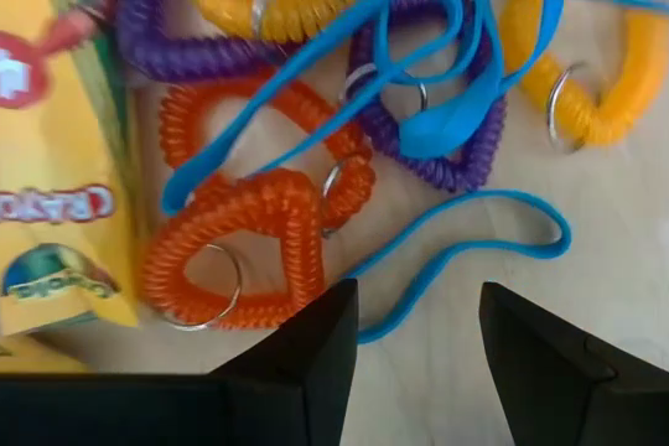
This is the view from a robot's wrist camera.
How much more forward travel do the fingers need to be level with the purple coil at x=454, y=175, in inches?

Close to 0.9in.

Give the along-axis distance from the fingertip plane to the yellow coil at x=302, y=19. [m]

Approximately 0.020m.

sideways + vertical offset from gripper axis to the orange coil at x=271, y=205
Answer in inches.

You'd move 1.5in left and 1.0in up.

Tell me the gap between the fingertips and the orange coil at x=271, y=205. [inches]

I'd put it at 1.8in.

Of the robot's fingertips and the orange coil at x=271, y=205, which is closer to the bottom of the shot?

The robot's fingertips are nearer the bottom of the shot than the orange coil at x=271, y=205.

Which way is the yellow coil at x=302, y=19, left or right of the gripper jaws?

My answer: left.

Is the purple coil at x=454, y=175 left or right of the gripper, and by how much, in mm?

My estimate is 13mm right.

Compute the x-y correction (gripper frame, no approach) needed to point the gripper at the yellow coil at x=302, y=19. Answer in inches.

It's 1.2in left and 2.8in up.

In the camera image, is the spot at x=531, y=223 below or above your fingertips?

The spot at x=531, y=223 appears above the fingertips in the camera image.

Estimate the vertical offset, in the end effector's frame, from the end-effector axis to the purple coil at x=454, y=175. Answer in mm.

Move 29mm up.

